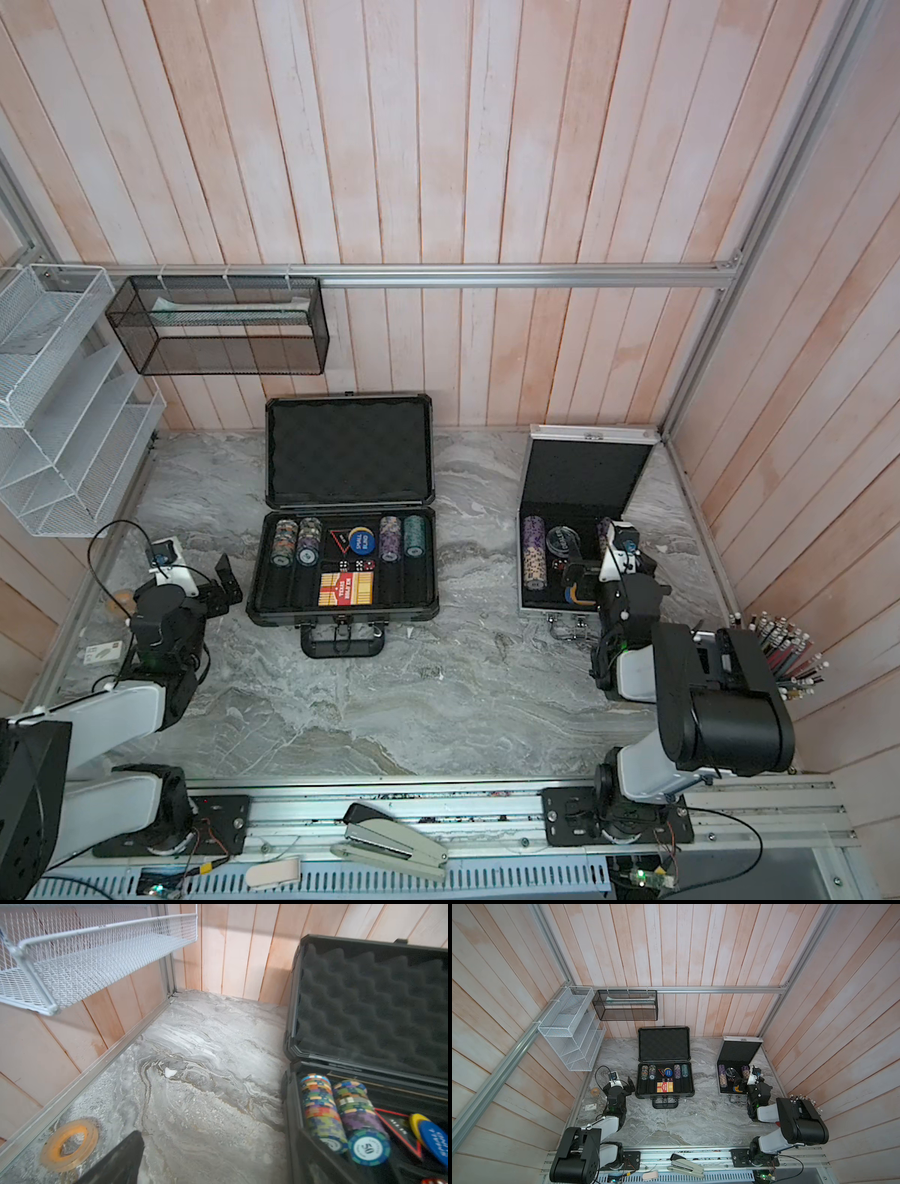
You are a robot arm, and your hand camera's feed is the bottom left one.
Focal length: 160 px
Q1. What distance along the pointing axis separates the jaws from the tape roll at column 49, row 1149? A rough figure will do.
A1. 5 cm

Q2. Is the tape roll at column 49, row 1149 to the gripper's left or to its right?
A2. left

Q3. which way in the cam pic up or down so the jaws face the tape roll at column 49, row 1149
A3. down

